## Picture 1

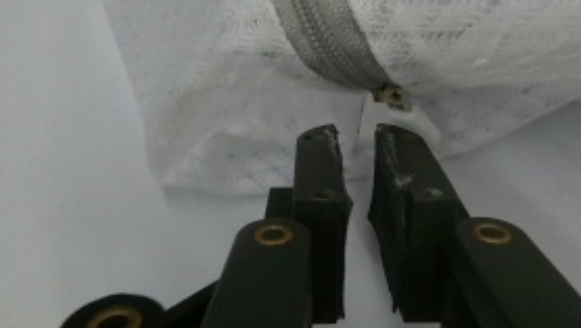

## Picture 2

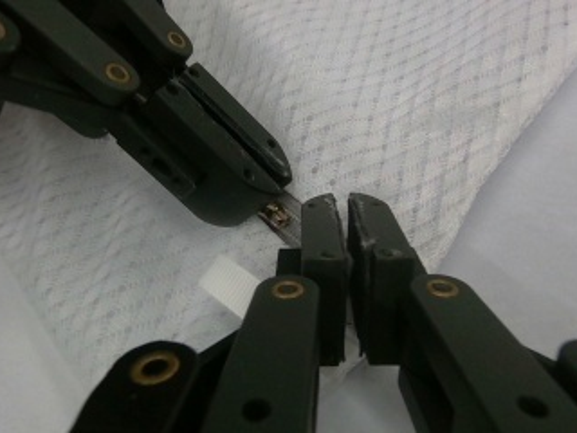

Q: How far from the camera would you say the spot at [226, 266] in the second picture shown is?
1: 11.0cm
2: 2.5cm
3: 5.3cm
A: 1
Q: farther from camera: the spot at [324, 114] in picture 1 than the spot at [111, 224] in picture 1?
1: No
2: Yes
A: 1
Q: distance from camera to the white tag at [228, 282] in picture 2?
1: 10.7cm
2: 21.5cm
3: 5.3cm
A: 1
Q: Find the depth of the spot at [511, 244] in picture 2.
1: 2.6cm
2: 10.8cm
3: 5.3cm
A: 2
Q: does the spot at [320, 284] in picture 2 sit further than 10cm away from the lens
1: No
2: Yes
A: 1
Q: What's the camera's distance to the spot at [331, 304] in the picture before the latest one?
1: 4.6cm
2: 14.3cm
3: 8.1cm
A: 3
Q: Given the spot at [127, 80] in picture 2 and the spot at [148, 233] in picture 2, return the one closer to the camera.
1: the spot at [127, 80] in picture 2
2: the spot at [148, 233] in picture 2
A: 1
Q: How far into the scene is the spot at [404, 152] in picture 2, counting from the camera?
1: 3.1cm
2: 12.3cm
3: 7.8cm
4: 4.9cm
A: 2
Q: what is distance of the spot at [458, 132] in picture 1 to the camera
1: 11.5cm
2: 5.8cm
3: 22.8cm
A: 1
